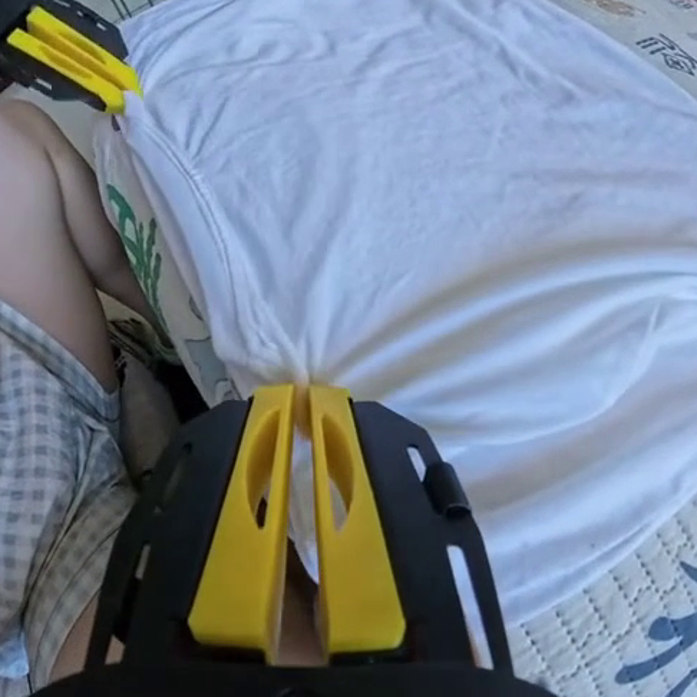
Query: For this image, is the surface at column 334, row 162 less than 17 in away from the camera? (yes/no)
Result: Yes.
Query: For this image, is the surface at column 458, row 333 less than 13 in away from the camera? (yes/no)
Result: Yes.
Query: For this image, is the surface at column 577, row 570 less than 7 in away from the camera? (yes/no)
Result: Yes.
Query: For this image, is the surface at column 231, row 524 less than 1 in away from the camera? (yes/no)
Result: No.
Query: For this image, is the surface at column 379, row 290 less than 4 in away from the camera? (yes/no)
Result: No.
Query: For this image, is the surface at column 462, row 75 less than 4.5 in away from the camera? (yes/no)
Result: No.
